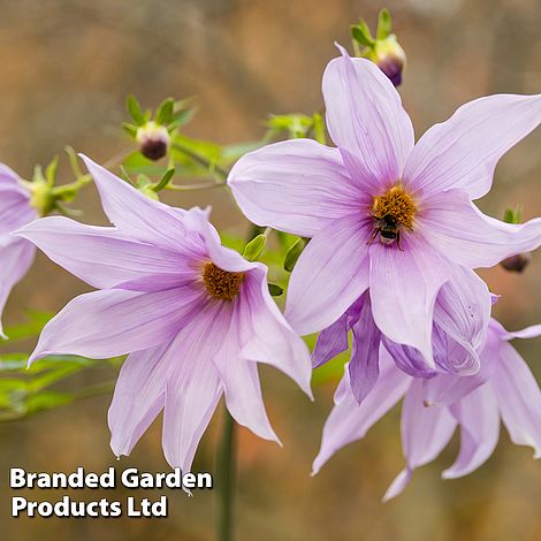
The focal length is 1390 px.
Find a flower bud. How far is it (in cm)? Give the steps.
Pixel: (388, 58)
Endpoints: (378, 39), (401, 82)
Apparent span = √((401 - 378)² + (82 - 39)²) = 49 px
Actual span ≈ 2.5 cm
Distance = focal length × actual span / apparent span = 1390 × 2.5 / 49 = 70.9 cm
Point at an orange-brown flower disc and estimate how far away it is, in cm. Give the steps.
Pixel: (395, 206)
Endpoints: (374, 198), (414, 213)
Apparent span = √((414 - 374)² + (213 - 198)²) = 43 px
Actual span ≈ 1.9 cm
Distance = focal length × actual span / apparent span = 1390 × 1.9 / 43 = 61.4 cm
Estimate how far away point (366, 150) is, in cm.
59.9
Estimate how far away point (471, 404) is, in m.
0.71
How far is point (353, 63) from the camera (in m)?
0.58
